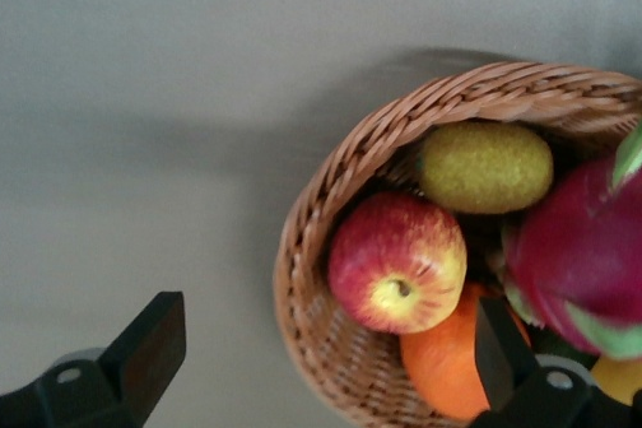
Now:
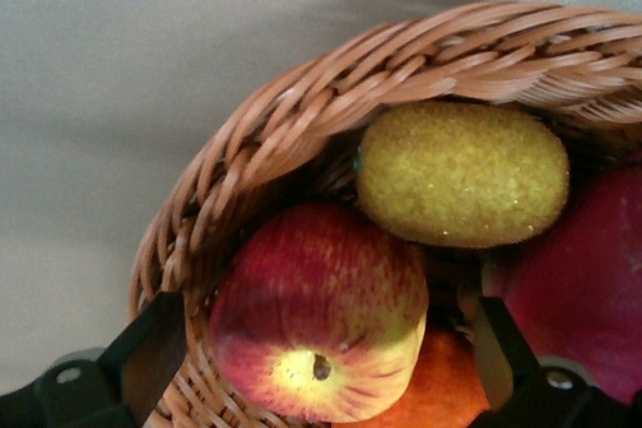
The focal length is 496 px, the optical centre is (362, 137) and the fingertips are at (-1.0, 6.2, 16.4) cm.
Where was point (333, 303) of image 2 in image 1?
[412, 245]
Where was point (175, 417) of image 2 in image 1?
[302, 336]
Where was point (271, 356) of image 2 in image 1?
[373, 282]
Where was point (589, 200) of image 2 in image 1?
[566, 181]
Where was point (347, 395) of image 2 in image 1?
[419, 308]
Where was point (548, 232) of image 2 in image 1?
[541, 201]
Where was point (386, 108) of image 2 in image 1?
[436, 127]
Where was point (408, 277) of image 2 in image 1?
[454, 232]
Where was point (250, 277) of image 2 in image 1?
[357, 234]
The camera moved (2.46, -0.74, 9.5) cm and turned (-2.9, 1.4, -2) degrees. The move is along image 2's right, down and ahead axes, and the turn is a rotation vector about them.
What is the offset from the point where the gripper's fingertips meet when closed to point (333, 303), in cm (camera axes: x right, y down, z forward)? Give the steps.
Same point in image 1: (412, 245)
Lens distortion: small
Corrected for the turn = (412, 245) rotated by (2.9, -1.4, 2) degrees = (396, 220)
Shift in y = 220 - 303 = -83 px
Pixels from centre = 220 - 137 = 83 px
Depth = (focal length × move down - pixels from centre × move ahead) / shift = (496 × (-0.74) - 83 × 9.5) / (-83) = (-367.04 - 788.5) / (-83) = -1155.54 / (-83) = 13.9 cm
Right of the camera = (x - centre x) × depth / focal length = (333 - 362) × 13.9 / 496 = -0.8 cm
Down from the camera = (y - centre y) × depth / focal length = (303 - 137) × 13.9 / 496 = 4.7 cm
From the fingertips = (right, down, depth) - fingertips = (-0.8, 4.7, 13.9) - (-1.0, 6.2, 16.4) = (0.2, -1.5, -2.5) cm
Would closing now pinch that exact spot? maybe
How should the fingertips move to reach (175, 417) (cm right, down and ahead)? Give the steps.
Same point in image 1: (302, 336)
Lens distortion: small
Corrected for the turn = (302, 336) rotated by (2.9, -1.4, 2) degrees = (285, 306)
Shift in y = 306 - 417 = -111 px
Pixels from centre = 306 - 137 = 169 px
Depth = (focal length × move down - pixels from centre × move ahead) / shift = (496 × (-0.74) - 169 × 9.5) / (-111) = (-367.04 - 1605.5) / (-111) = -1972.54 / (-111) = 17.8 cm
Right of the camera ≈ -6.8 cm
Down from the camera ≈ 10.2 cm
From the fingertips = (right, down, depth) - fingertips = (-6.8, 10.2, 17.8) - (-1.0, 6.2, 16.4) = (-5.8, 4.0, 1.4) cm
Would closing now pinch that exact spot? no
